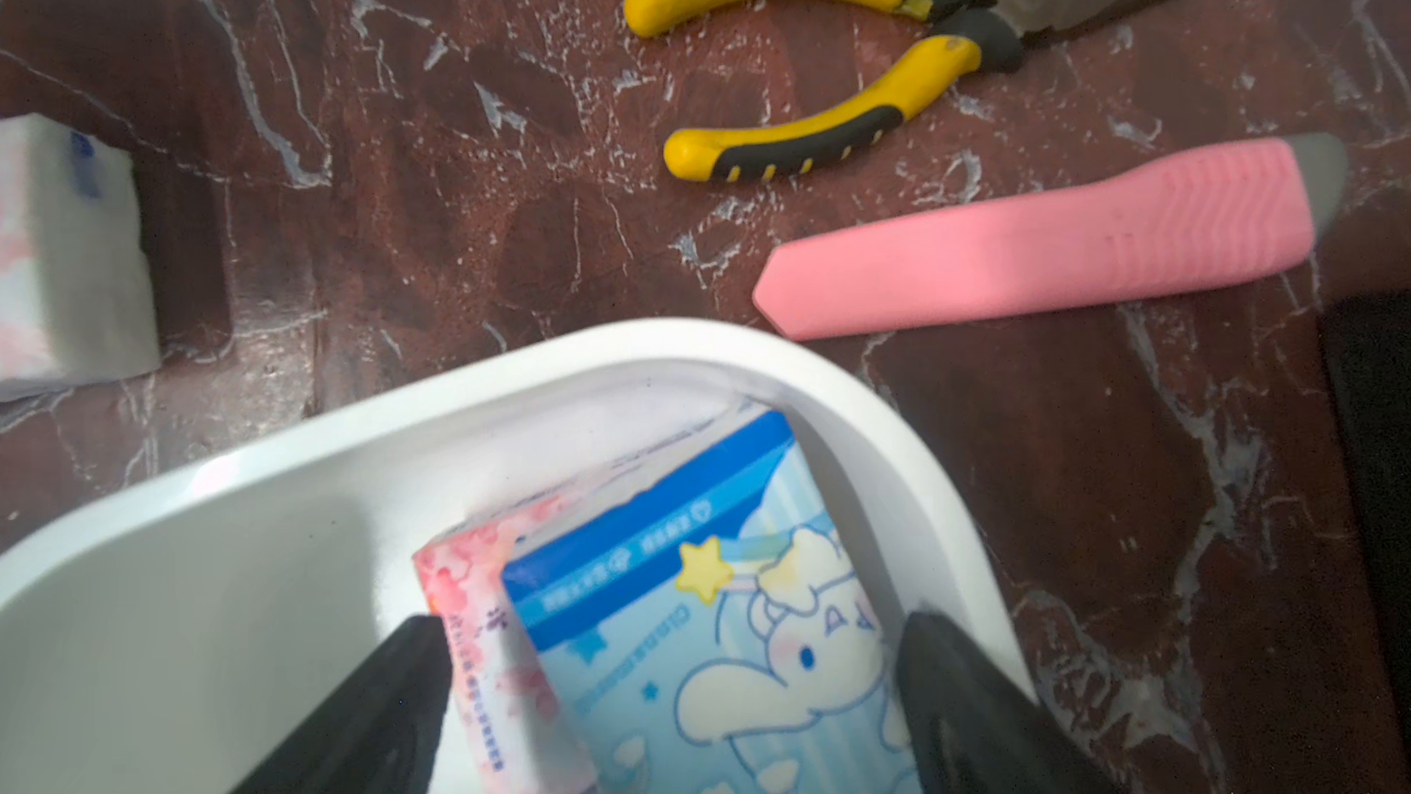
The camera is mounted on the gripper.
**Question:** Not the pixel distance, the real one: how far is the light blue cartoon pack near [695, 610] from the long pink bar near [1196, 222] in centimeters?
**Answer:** Approximately 15.4 centimeters.

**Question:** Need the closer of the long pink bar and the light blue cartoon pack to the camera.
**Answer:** The nearer one is the light blue cartoon pack.

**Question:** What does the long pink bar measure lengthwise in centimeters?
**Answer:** Around 14.0 centimeters, longest side.

